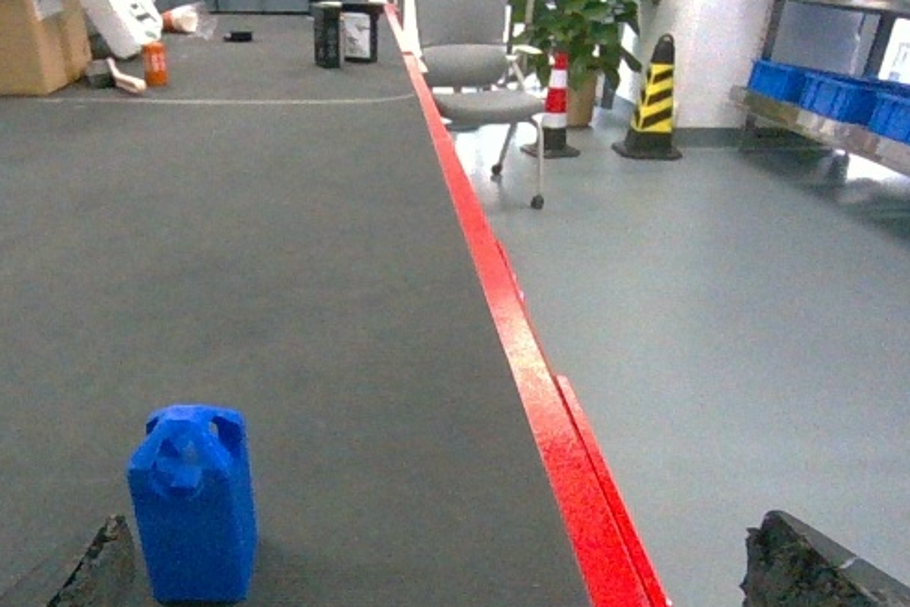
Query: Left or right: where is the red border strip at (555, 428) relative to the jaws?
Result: Right
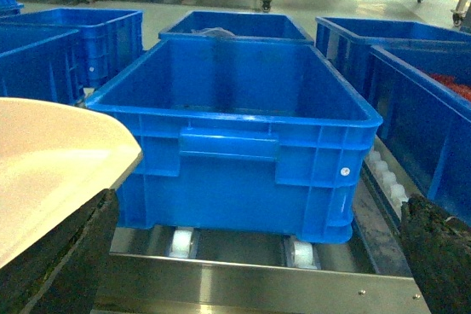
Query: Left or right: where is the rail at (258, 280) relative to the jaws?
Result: Right
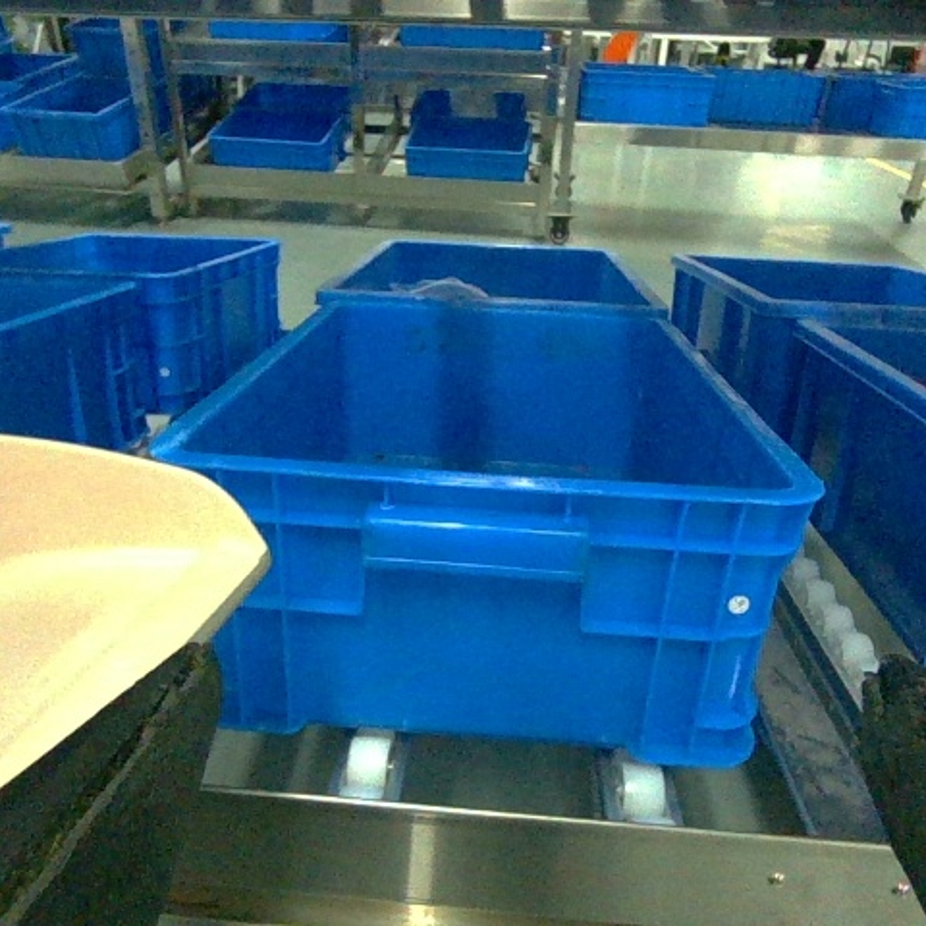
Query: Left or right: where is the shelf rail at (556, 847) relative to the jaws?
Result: Right
